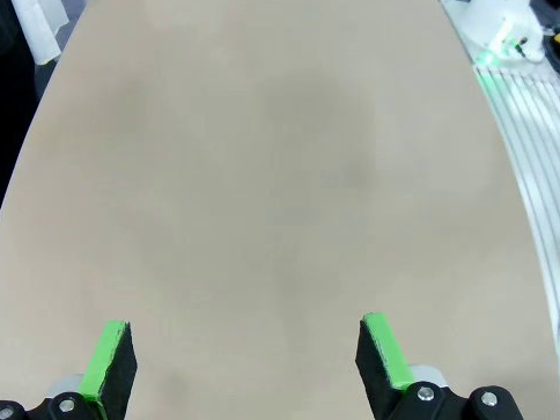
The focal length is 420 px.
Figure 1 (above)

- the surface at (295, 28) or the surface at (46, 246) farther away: The surface at (295, 28)
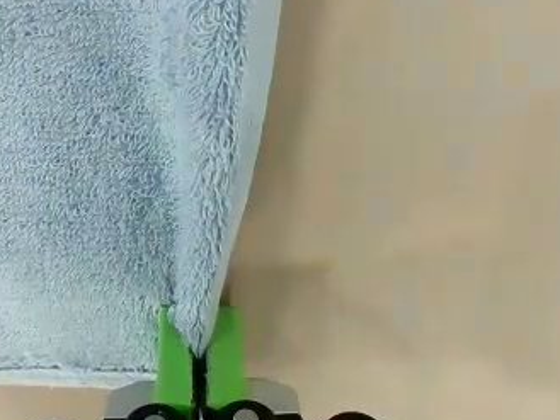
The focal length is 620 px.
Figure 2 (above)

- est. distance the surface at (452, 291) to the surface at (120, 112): 3.8 in
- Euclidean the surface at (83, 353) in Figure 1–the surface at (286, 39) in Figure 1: 18.2 in
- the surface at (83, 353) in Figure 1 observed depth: 13.0 in
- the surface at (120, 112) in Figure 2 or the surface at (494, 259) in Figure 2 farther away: The surface at (494, 259) in Figure 2
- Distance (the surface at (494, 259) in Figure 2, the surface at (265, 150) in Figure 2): 2.7 in
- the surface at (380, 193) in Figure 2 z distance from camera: 5.8 in
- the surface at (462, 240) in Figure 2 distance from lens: 6.1 in
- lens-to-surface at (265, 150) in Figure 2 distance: 5.6 in
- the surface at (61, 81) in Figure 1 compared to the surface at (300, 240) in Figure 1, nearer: The surface at (300, 240) in Figure 1
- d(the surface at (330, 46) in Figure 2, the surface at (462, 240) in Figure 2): 2.4 in
